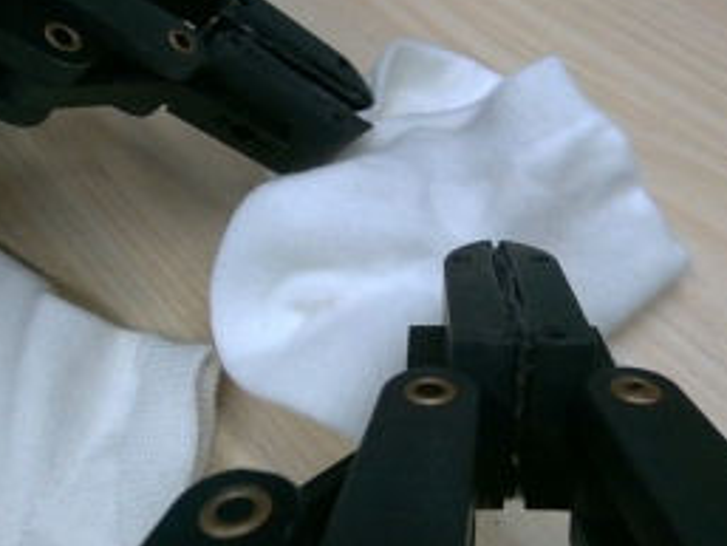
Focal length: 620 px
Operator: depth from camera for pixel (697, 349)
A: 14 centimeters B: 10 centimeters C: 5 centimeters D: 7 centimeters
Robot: A
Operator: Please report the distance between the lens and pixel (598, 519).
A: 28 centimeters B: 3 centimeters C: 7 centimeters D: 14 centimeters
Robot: C
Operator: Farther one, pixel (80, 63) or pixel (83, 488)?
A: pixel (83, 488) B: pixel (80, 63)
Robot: A
